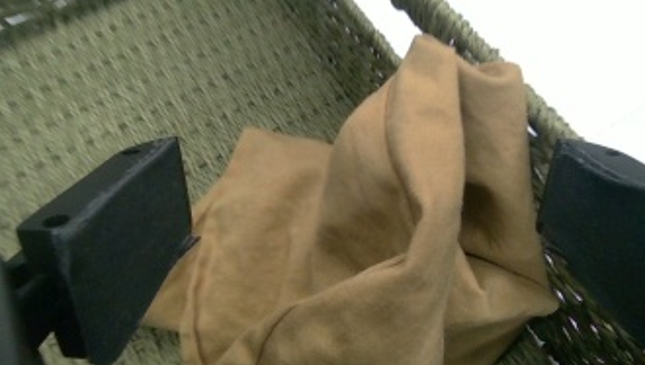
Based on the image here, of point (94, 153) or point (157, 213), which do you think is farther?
point (94, 153)

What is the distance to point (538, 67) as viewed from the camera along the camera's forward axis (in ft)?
0.91

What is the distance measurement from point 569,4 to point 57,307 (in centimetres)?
35.0

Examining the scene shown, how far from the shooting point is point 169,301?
19.9 cm

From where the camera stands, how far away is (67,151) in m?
0.25

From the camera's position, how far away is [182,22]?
11.58 inches

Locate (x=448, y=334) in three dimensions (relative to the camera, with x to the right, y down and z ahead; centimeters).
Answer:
(4.4, 5.3, 14.4)

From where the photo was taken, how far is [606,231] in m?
0.08

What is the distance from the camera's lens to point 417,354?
0.10 m

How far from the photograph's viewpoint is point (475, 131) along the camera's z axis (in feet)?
0.42

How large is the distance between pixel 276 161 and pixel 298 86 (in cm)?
7.8

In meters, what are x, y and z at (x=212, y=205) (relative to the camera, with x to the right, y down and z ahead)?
(-0.056, 0.012, 0.215)

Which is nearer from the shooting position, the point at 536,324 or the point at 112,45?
the point at 536,324

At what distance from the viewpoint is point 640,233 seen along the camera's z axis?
6.9 cm

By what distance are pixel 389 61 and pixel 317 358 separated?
142 mm

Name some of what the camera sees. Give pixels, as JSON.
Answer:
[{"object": "tan cloth", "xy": [389, 258]}]

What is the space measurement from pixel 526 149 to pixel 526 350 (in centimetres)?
12.1
